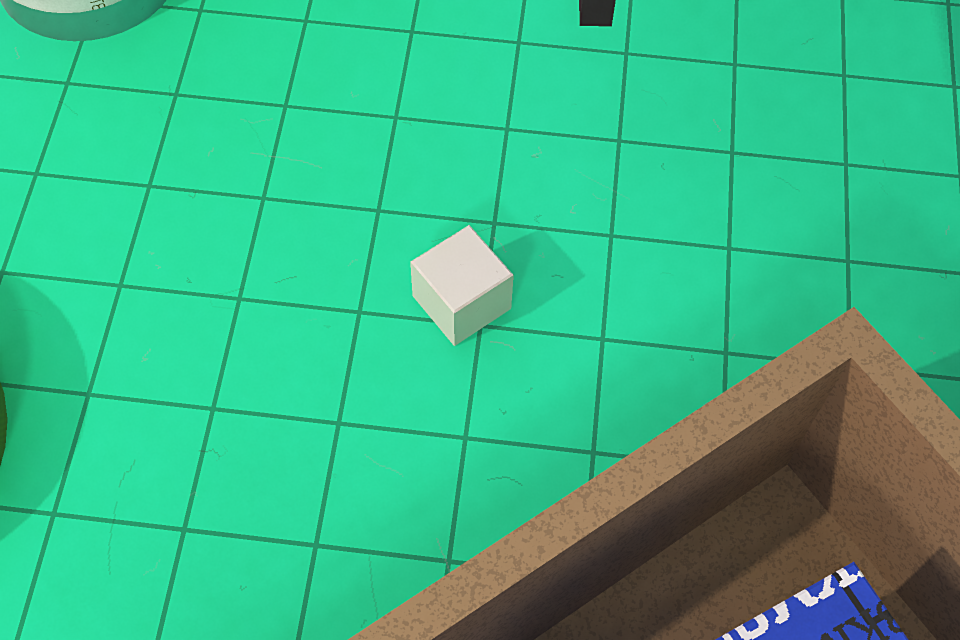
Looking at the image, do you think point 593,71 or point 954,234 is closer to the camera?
point 954,234

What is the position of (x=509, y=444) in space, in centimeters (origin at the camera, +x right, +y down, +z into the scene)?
(0.9, 3.8, 39.3)

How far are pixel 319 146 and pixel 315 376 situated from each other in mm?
89

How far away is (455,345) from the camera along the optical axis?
40.9 cm

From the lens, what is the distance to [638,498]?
306 mm

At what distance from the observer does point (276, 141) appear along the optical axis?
44.6 centimetres

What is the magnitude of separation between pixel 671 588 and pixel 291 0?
0.840 feet

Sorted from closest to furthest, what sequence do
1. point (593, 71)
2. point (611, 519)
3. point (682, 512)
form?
point (611, 519) → point (682, 512) → point (593, 71)

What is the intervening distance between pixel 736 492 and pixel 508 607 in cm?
9.4

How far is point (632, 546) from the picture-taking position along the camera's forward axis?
1.128 feet

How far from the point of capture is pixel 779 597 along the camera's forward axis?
1.209 ft

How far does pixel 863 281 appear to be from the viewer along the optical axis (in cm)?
42.3

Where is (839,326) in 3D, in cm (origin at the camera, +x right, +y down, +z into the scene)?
(9.2, 0.2, 32.9)

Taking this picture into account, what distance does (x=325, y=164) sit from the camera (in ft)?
1.450

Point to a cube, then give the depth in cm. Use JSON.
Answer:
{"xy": [461, 284], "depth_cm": 39.4}

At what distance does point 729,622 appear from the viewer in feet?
1.197

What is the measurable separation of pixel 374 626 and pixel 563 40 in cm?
25.4

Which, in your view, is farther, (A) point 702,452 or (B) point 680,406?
(B) point 680,406
